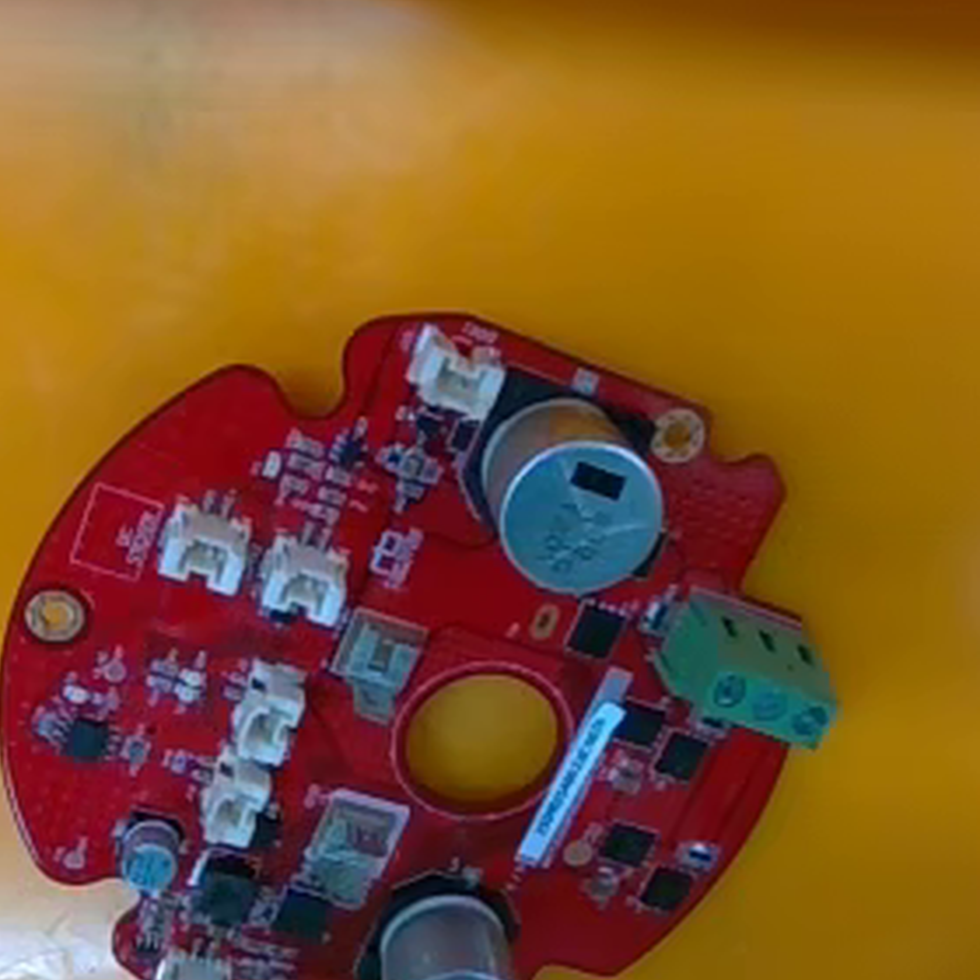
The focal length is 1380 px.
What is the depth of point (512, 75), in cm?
14.3
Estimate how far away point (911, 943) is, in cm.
17.9
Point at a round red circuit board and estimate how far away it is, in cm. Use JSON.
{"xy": [418, 701], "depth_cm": 15.7}
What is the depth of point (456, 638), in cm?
15.4
